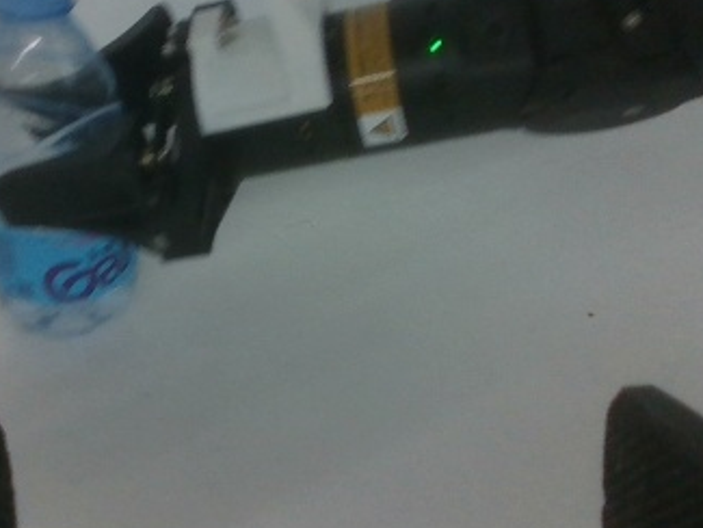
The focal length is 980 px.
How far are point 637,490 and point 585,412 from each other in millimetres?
377

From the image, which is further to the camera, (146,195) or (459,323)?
(459,323)

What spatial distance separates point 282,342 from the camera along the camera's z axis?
0.497m

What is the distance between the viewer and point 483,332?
518 millimetres

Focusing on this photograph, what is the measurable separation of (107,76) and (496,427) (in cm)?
24.1

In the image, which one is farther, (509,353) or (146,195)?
(509,353)

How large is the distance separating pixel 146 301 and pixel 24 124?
0.570ft

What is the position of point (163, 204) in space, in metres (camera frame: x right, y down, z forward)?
(-0.068, -0.022, 0.352)

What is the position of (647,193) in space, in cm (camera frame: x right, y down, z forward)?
(18.5, -4.4, 62.7)

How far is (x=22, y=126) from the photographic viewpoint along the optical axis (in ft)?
1.149

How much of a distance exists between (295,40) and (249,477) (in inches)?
7.93

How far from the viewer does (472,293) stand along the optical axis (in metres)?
0.542

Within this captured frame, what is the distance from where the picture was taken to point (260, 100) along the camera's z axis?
0.328 metres

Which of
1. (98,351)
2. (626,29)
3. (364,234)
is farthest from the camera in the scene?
(364,234)

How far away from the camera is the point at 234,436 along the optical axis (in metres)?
0.446

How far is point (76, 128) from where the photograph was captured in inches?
13.83

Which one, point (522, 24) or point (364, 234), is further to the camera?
point (364, 234)

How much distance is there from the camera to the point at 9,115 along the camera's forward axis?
0.350m

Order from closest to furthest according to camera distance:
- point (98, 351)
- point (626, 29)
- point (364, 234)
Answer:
point (626, 29), point (98, 351), point (364, 234)

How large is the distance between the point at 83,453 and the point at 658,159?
42.2 centimetres

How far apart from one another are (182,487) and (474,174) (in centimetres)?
30.0

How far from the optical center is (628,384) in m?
0.495

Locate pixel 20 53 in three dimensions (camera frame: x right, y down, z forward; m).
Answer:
(-0.119, -0.076, 0.344)
